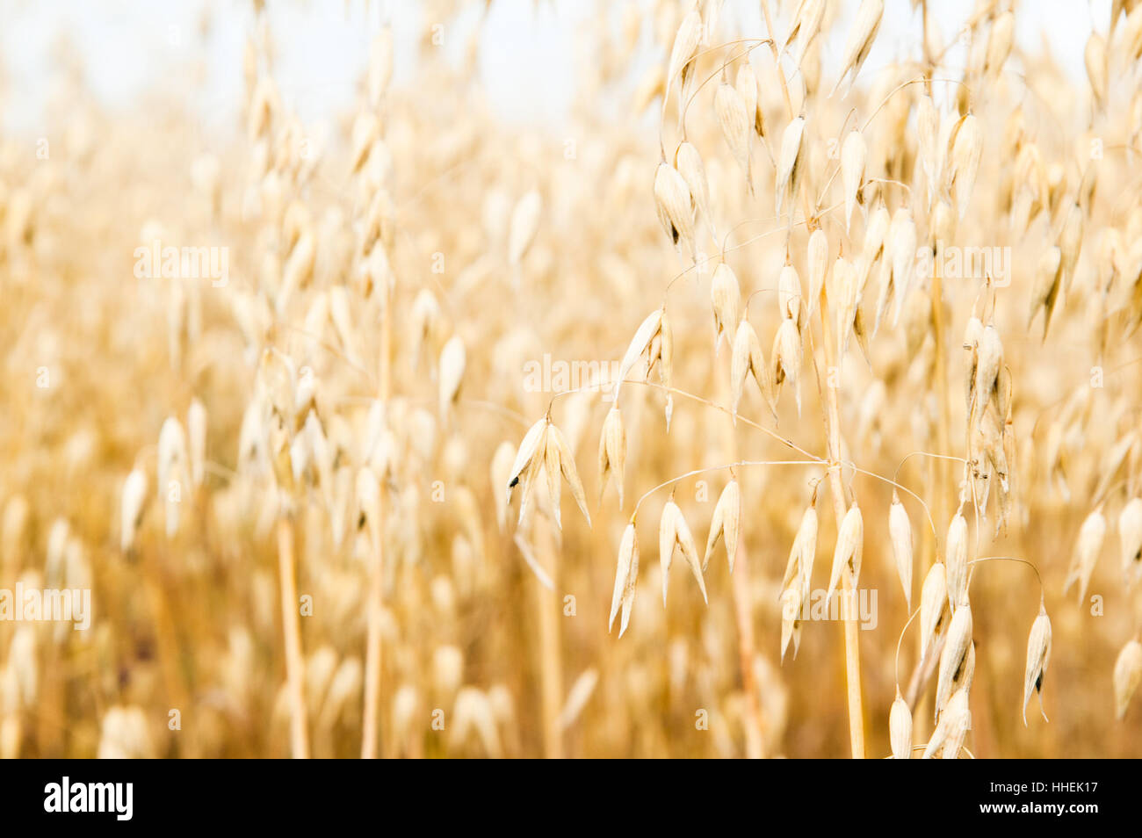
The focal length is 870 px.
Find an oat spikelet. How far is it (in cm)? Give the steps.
Position in the image: (798, 580)
Edges: (784, 660), (811, 503)
Span in pixels = √((811 − 784)² + (660 − 503)²) = 159 px
Physical span ≈ 2.8 cm
Distance from the camera = focal length × physical span / span in pixels = 870 × 2.8 / 159 = 15.3 cm
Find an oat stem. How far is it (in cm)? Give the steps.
Position in the image: (292, 639)
Edges: (282, 515), (300, 757)
Span in pixels = √((300 − 282)² + (757 − 515)²) = 243 px
Physical span ≈ 5.6 cm
Distance from the camera = focal length × physical span / span in pixels = 870 × 5.6 / 243 = 20.0 cm
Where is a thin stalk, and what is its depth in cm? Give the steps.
Position in the image: (375, 582)
Edges: (368, 757), (388, 294)
Span in pixels = √((388 − 368)² + (757 − 294)²) = 463 px
Physical span ≈ 10.8 cm
Distance from the camera = focal length × physical span / span in pixels = 870 × 10.8 / 463 = 20.3 cm
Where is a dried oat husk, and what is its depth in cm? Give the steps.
Position in the image: (1037, 660)
Edges: (1024, 726), (1042, 601)
Span in pixels = √((1042 − 1024)² + (726 − 601)²) = 126 px
Physical span ≈ 2.4 cm
Distance from the camera = focal length × physical span / span in pixels = 870 × 2.4 / 126 = 16.6 cm
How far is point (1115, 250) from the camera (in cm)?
20.7
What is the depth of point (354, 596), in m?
0.303
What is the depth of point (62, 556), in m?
0.266
